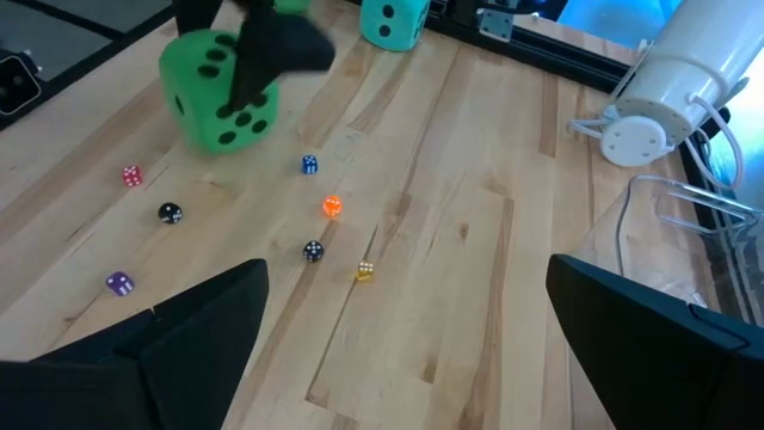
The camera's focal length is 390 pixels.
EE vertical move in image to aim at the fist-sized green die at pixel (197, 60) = up
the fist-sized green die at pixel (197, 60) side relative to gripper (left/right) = left
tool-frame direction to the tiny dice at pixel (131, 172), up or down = down
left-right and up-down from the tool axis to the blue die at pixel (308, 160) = left 3.3 inches, down 1.4 inches
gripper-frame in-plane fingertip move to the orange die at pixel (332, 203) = left 2.2 inches, down 2.7 inches
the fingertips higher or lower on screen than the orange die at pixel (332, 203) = lower
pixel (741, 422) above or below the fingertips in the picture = below
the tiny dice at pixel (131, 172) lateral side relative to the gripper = left
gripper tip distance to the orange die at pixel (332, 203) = 10.6 inches
